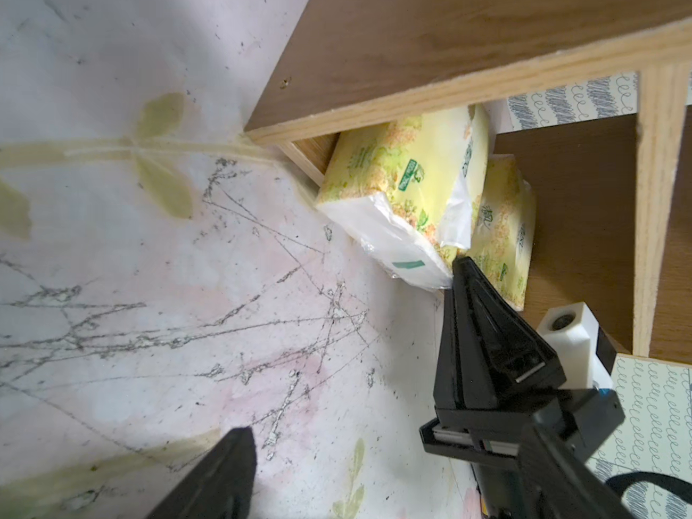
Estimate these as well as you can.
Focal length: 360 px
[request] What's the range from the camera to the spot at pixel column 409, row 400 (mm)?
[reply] About 319 mm from the camera.
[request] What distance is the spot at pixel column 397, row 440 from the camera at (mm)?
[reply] Depth: 306 mm.
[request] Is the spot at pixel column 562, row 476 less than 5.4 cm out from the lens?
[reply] no
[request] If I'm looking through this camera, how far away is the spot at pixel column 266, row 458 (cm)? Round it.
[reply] It's 21 cm away.
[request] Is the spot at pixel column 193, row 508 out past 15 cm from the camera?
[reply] no
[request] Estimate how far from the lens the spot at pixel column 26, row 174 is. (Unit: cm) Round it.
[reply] Looks like 13 cm.
